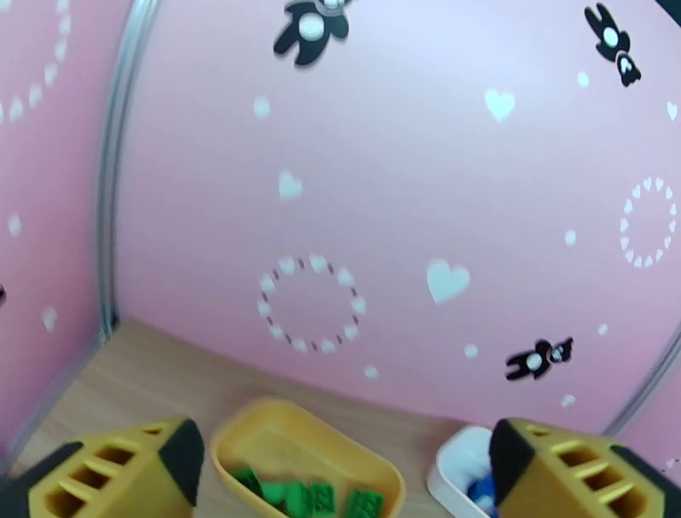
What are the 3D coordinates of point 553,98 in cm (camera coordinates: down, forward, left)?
(-23.9, 39.5, -29.9)

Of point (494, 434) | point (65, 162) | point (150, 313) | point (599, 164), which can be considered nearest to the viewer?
point (494, 434)

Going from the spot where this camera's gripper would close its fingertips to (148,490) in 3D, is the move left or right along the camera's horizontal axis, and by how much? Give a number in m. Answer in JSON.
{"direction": "left", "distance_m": 0.045}

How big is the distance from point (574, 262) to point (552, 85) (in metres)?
0.282

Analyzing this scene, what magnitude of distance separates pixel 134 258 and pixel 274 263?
26.1 centimetres

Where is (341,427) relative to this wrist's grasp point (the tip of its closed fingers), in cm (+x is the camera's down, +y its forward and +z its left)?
(21.5, 45.7, 0.5)

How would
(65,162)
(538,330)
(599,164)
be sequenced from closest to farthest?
(65,162), (599,164), (538,330)

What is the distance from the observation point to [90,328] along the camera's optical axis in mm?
535

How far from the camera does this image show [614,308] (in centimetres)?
51.7

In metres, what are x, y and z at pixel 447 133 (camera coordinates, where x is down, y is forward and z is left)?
(-0.175, 0.435, -0.137)

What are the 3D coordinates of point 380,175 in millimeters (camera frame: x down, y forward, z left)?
(-120, 466, -50)

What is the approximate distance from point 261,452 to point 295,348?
19.0 centimetres

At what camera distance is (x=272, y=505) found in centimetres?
37.4

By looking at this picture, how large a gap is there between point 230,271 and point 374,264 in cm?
22.1

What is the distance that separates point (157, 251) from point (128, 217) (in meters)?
0.080

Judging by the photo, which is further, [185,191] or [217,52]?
[185,191]

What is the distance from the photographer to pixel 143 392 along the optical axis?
0.464 metres

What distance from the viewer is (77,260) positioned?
0.459 meters

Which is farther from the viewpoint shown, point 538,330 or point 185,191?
point 538,330

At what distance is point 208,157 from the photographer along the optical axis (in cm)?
46.7

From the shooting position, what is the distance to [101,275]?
526 millimetres

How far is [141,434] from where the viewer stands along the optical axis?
0.074 metres

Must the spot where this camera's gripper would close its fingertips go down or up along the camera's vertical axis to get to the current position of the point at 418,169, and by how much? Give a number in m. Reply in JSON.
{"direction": "up", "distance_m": 0.178}

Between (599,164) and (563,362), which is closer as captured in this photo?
(599,164)

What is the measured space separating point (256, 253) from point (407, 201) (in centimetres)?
23.1

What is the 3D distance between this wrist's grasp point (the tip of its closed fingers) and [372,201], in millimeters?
415

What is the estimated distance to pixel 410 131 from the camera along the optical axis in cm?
43.8
